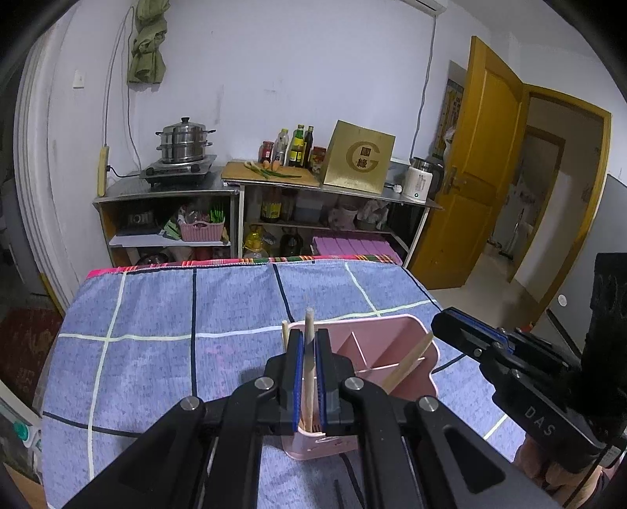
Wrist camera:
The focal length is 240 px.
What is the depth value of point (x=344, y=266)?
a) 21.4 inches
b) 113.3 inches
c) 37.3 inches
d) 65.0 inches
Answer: a)
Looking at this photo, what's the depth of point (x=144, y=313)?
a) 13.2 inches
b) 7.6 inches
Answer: a)
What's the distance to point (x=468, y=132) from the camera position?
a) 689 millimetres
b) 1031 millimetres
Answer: b)
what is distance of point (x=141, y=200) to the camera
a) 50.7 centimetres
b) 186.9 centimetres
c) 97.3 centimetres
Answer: c)
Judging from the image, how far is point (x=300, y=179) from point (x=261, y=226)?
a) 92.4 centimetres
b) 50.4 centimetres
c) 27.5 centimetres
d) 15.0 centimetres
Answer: b)
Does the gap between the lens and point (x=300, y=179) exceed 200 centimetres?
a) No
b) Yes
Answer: a)
